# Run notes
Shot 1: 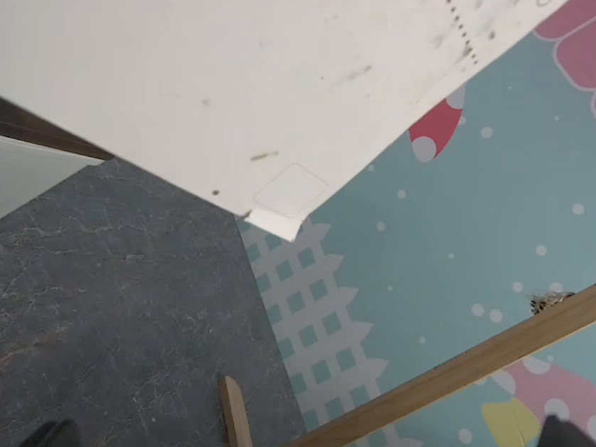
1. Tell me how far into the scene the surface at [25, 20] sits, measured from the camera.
7.0 centimetres
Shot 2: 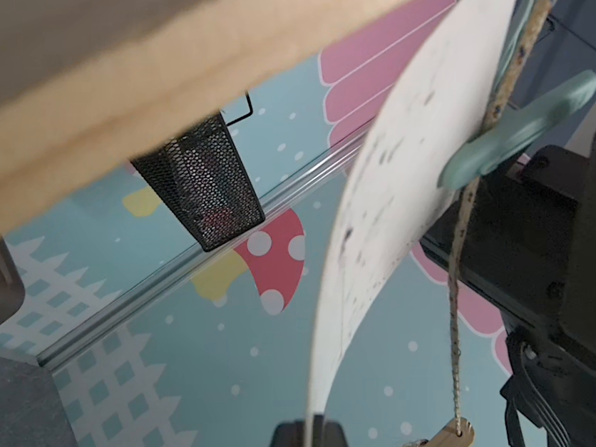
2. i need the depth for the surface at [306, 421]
9.4 centimetres
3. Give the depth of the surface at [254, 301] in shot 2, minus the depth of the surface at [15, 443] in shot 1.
52.0 centimetres
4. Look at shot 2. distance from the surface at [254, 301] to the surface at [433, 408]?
34.2 centimetres
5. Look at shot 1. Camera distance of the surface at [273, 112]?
10.4 centimetres
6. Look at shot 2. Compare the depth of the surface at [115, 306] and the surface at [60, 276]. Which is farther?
the surface at [115, 306]
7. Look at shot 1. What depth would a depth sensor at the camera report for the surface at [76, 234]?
51.9 centimetres
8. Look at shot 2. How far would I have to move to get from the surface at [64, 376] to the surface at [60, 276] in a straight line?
23.7 centimetres
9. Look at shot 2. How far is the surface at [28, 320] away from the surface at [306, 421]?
81.0 centimetres
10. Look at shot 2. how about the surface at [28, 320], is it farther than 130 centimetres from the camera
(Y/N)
N
